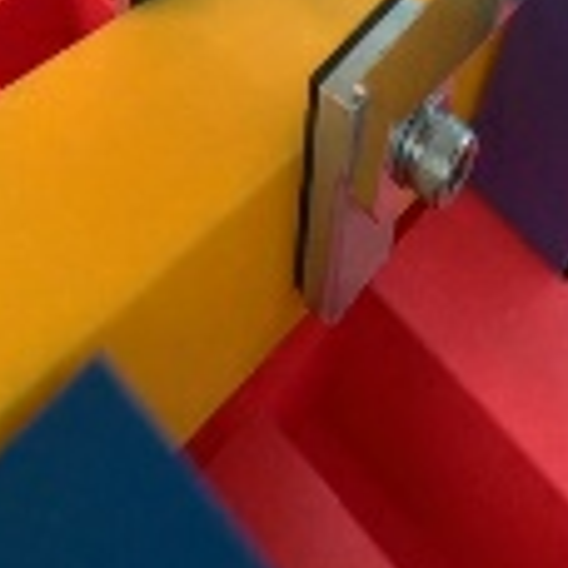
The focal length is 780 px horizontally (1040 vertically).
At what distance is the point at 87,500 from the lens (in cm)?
7.8

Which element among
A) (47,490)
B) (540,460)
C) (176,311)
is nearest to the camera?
(47,490)

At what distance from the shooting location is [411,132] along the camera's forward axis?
112 mm

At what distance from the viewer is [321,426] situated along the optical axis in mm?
211

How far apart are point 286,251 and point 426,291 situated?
0.06 meters

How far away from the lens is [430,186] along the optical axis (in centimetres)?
11.4

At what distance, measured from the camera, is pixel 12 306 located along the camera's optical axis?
9.2cm

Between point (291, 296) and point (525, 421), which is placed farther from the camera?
point (525, 421)

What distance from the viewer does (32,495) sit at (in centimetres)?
7.8

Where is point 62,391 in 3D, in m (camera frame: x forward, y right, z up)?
(0.085, -0.025, -0.009)

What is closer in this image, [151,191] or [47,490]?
[47,490]

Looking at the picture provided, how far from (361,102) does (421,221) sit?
0.08 m

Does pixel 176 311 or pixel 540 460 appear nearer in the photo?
pixel 176 311

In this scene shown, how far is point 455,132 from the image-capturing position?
0.374ft

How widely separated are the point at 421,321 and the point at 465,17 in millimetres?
73

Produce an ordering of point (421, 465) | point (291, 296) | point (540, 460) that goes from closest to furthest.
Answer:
1. point (291, 296)
2. point (540, 460)
3. point (421, 465)

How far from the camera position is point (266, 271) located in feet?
0.41

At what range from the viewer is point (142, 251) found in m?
0.10

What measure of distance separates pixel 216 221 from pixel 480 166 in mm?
95

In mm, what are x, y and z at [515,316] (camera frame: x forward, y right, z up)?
(174, 50, -6)

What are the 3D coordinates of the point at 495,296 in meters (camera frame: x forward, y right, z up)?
(0.175, 0.046, -0.002)
